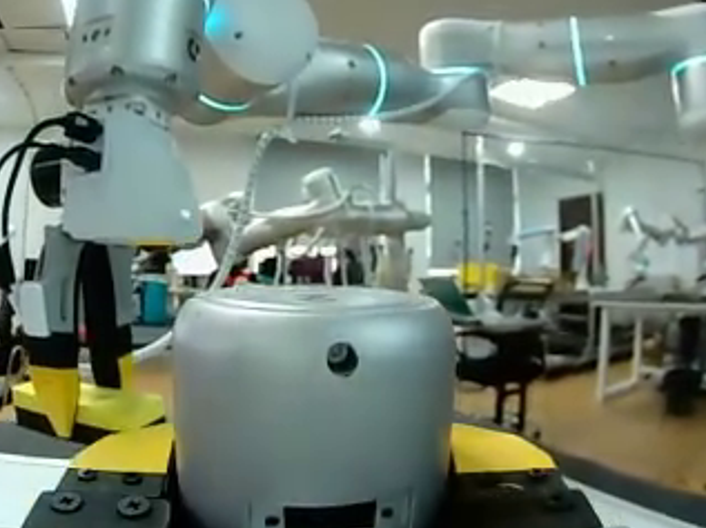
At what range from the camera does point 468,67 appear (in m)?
0.614

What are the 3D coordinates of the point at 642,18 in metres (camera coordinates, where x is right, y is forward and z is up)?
(0.403, 0.489, 0.320)

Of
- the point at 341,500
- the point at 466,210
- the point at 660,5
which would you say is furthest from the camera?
the point at 466,210

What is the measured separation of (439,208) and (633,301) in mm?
2428

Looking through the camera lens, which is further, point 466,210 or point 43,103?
point 466,210

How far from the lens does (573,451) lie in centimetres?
220.4

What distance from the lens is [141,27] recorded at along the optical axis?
0.787 ft

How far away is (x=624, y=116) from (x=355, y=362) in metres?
5.269

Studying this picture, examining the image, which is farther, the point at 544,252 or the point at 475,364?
the point at 544,252

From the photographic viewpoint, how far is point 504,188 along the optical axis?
4970 mm

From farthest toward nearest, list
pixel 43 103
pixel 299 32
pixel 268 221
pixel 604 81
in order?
pixel 43 103 → pixel 268 221 → pixel 604 81 → pixel 299 32

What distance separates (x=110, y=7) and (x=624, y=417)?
3.278m

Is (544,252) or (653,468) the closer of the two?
(653,468)

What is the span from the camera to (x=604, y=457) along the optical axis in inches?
80.35

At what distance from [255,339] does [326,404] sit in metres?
0.014

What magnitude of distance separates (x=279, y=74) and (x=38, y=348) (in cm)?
28.1

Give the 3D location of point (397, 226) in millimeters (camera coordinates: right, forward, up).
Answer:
(188, 1980, 158)

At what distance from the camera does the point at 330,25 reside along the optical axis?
3014 millimetres

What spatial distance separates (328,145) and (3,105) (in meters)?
3.315

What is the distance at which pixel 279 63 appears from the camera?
0.361 meters

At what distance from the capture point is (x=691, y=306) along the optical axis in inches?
97.62

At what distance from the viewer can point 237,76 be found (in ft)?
1.147

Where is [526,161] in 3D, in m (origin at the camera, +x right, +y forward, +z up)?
(1.968, 4.972, 1.119)
